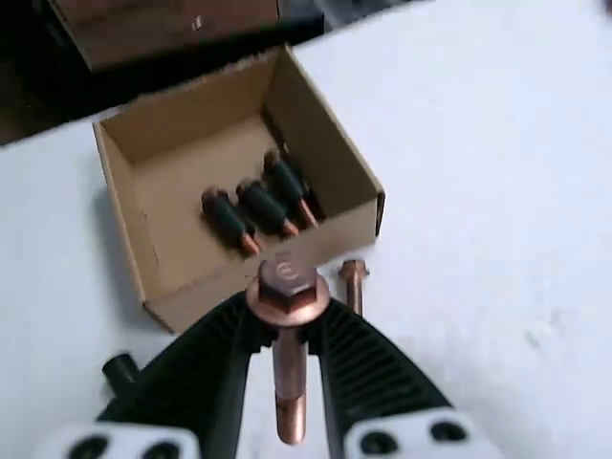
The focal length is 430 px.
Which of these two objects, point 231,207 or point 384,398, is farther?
point 231,207

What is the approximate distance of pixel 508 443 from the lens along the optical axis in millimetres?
231

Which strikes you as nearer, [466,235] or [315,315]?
[315,315]

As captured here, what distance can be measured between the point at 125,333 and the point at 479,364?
22.4 cm

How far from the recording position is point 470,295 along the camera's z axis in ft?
0.913

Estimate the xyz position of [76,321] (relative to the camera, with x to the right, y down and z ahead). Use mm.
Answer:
(-156, 63, 294)

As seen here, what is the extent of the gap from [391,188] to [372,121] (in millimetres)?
71

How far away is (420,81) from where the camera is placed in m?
0.383

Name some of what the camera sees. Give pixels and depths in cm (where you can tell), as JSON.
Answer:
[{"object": "cardboard box", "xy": [210, 293], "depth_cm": 26.1}, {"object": "copper bolt", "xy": [291, 383]}]

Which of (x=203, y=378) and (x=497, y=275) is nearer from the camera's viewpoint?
(x=203, y=378)

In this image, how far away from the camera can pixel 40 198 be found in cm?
35.8

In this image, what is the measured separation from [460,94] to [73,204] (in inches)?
13.18

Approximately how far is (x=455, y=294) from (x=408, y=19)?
28.6cm

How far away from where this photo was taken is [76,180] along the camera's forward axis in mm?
365

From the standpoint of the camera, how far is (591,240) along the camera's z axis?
11.40 inches

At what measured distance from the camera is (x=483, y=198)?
1.036ft

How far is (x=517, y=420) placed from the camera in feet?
0.778

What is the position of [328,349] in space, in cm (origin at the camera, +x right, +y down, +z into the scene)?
(0.5, 2.9, 10.3)
